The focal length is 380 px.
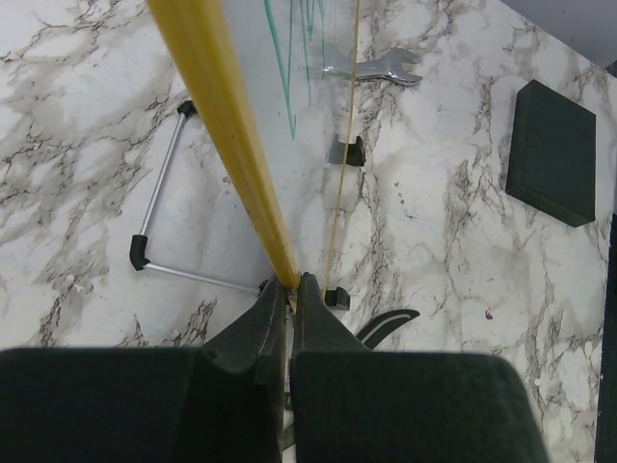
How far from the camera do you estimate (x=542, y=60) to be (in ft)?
1.710

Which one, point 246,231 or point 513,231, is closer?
point 246,231

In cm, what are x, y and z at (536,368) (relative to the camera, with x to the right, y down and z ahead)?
(21.6, 12.8, 36.0)

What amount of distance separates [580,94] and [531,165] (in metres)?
0.212

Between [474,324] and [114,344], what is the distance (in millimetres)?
307

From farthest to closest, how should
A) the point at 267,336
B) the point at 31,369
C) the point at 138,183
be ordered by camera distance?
the point at 138,183 → the point at 267,336 → the point at 31,369

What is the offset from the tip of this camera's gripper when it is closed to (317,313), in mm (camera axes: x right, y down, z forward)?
(8, 2, -47)

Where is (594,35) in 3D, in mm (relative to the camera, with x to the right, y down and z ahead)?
(419, -298, 555)

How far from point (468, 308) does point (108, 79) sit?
0.385 m

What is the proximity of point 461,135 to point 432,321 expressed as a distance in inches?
8.60

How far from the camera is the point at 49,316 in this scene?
0.257m

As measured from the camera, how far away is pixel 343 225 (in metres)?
0.346

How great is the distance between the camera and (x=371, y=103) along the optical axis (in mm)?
402

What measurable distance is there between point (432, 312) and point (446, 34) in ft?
1.173

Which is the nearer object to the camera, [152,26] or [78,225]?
[78,225]

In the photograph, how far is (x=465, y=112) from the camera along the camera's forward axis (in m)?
0.441

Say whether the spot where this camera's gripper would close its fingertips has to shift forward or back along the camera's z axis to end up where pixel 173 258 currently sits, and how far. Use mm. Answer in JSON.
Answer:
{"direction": "forward", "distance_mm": 144}

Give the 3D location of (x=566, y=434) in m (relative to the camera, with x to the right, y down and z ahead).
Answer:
(0.237, 0.184, 0.347)

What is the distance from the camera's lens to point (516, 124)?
17.83 inches

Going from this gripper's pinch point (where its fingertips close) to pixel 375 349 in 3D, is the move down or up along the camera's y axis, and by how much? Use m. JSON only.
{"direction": "down", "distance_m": 0.077}

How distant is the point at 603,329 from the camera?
1.314 ft

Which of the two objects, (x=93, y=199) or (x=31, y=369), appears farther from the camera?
(x=93, y=199)

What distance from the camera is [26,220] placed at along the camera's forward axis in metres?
0.271

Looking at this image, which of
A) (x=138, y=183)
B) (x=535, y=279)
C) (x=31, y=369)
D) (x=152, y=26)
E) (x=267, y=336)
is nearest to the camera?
(x=31, y=369)

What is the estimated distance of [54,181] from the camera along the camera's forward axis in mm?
285

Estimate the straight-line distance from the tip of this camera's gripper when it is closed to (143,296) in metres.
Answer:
0.177

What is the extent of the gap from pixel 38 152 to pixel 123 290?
12.8cm
